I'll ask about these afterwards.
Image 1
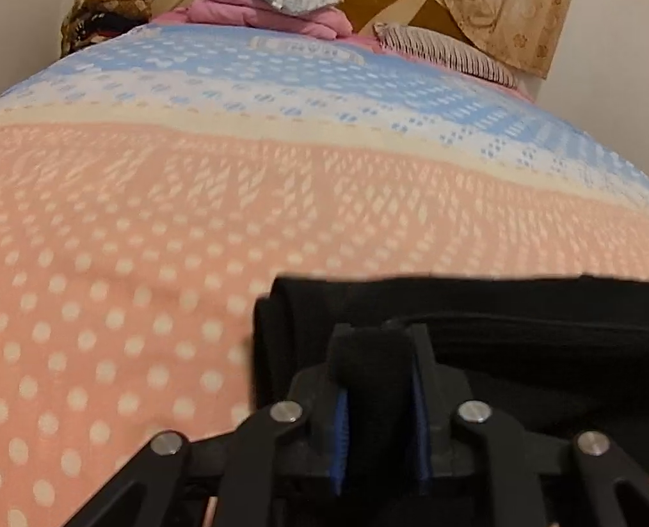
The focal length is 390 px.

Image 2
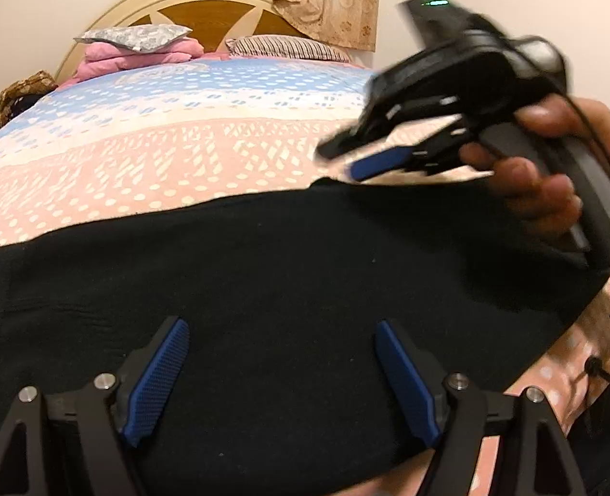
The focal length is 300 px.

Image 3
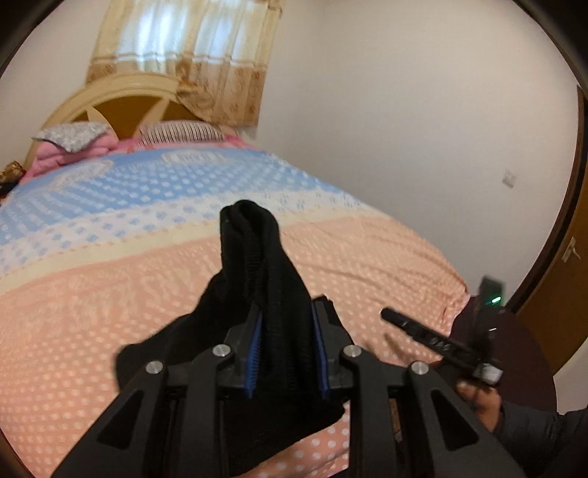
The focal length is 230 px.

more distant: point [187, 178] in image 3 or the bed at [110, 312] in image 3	Point [187, 178] in image 3
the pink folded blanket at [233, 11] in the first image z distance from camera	1037 millimetres
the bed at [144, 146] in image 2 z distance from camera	264 millimetres
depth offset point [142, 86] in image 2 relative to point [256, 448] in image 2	477 millimetres
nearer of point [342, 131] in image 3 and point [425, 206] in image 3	Point [425, 206] in image 3
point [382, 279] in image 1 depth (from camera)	193 millimetres
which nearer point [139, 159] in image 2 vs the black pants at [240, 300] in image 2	The black pants at [240, 300] in image 2
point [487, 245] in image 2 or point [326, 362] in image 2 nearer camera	Point [326, 362] in image 2
